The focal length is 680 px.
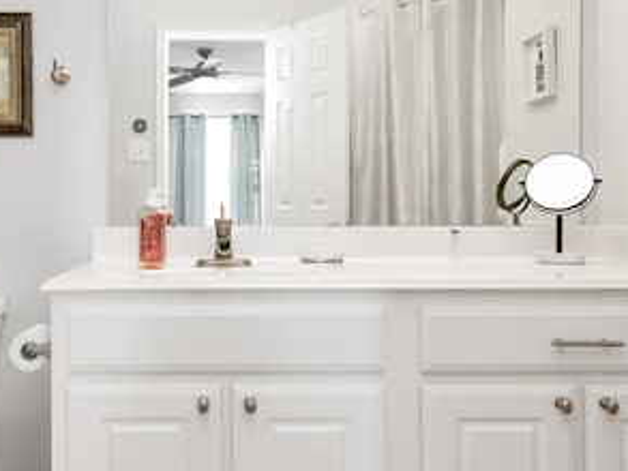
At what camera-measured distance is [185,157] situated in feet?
6.54

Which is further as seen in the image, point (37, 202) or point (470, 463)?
point (37, 202)

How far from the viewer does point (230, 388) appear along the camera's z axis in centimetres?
147

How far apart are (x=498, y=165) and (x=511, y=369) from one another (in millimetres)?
768

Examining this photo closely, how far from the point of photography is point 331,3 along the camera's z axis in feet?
6.68

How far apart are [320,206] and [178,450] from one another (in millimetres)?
877

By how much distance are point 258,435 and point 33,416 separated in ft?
2.84

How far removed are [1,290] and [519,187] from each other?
5.15 feet

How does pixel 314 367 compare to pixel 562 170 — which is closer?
pixel 314 367

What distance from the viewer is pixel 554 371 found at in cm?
157

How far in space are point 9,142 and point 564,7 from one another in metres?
1.70

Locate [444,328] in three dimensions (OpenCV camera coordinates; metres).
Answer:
(0.27, 0.20, 1.53)

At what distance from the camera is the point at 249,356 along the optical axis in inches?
57.9

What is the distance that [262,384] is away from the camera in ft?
4.85

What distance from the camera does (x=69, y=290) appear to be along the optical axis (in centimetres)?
139

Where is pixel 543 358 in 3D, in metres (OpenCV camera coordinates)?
(0.48, 0.26, 1.56)

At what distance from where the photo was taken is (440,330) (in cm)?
153

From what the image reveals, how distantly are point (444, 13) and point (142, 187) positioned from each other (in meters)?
1.03

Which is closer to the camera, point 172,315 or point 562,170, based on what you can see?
point 172,315

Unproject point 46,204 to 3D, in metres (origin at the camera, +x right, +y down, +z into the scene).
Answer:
(-0.80, -0.09, 1.94)

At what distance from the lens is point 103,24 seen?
194 cm
